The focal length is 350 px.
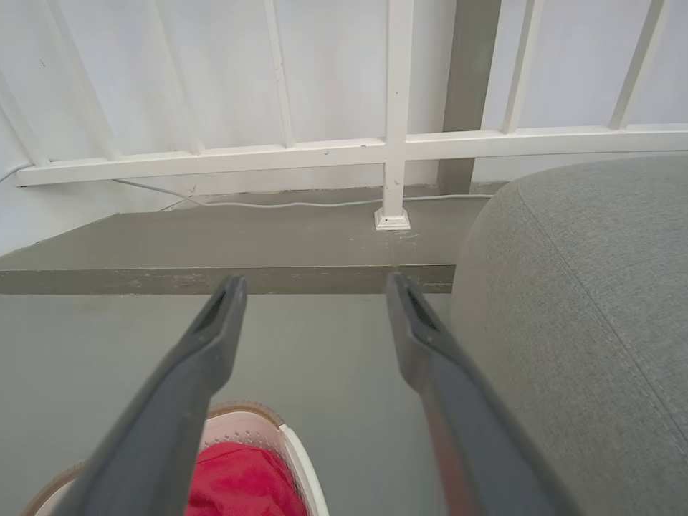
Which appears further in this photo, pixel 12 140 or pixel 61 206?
pixel 61 206

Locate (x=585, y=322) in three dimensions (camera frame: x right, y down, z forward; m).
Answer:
(0.162, 0.043, 0.255)

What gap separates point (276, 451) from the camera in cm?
38.9

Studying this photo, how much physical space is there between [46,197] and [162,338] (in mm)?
509

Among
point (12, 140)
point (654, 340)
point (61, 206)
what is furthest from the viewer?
point (61, 206)

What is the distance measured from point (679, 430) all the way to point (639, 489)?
0.036m

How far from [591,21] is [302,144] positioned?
0.606m

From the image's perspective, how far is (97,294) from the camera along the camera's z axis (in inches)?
29.43

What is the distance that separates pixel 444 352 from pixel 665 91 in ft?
3.060

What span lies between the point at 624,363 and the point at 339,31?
2.640 feet

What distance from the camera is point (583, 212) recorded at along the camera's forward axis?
12.53 inches

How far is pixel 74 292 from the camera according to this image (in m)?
0.749

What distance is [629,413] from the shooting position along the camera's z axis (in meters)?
0.208

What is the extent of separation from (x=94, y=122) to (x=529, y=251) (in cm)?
80.1

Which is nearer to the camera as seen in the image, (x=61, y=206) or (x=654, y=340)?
(x=654, y=340)

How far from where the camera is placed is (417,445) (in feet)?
1.590

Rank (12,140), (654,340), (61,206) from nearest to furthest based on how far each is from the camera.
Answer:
(654,340) < (12,140) < (61,206)

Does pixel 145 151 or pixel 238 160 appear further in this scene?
pixel 145 151

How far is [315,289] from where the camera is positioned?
713mm

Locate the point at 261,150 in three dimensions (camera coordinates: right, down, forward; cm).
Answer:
(-16.3, -21.3, 68.5)

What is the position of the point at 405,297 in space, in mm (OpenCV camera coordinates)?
(16, 11, 97)

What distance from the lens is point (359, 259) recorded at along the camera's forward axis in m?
0.692

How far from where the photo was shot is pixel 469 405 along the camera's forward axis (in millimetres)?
70
